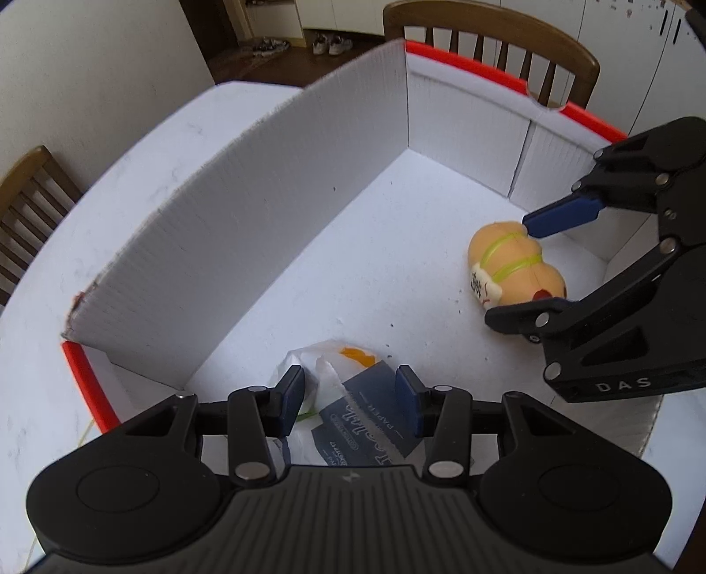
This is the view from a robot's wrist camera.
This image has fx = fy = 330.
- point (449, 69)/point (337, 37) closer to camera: point (449, 69)
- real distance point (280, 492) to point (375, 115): 0.23 m
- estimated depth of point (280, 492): 0.05 m
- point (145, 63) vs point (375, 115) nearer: point (375, 115)
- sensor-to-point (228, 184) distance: 0.16 m
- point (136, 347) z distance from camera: 0.15 m
